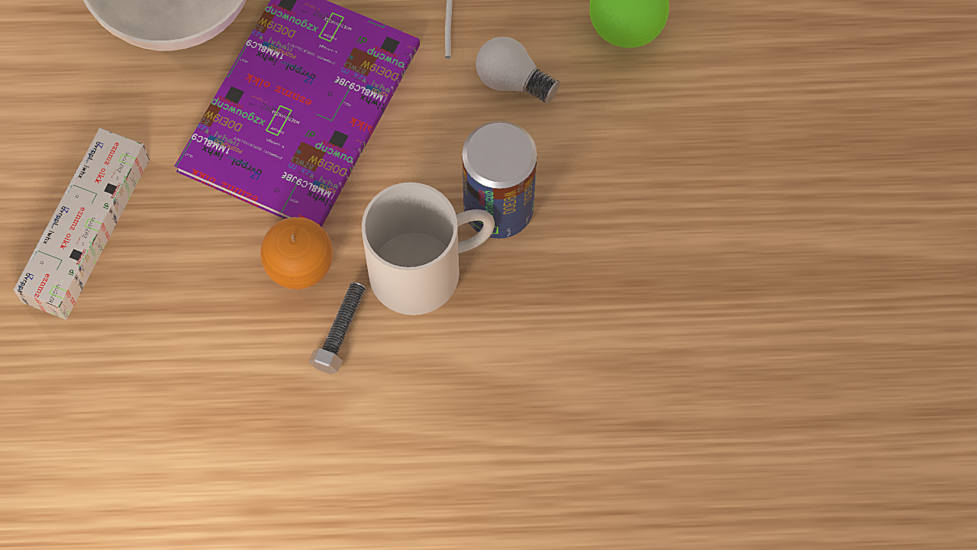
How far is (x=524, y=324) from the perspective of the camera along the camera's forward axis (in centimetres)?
169.3

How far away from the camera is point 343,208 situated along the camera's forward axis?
5.695 feet

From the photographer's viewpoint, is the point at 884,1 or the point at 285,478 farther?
the point at 884,1

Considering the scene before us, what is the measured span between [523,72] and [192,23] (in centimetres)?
33.4

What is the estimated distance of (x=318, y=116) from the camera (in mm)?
1757

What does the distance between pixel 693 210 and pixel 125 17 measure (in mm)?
583

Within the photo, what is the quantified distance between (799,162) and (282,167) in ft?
1.611

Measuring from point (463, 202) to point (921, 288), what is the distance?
43.2 cm

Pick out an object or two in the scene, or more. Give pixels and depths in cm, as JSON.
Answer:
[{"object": "bolt", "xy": [338, 331], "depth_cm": 167.0}, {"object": "box", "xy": [82, 224], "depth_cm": 169.1}]

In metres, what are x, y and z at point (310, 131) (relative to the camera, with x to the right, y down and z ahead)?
(-0.170, -0.137, 1.751)

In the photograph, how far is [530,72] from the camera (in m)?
1.746

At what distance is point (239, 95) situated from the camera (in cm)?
176.5

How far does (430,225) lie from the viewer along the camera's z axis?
169.9 centimetres

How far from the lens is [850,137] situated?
1764 mm

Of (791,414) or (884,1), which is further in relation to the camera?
(884,1)

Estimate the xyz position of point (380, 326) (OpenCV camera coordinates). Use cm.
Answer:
(-9.9, 4.7, 169.2)

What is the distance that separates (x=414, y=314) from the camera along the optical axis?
1695mm
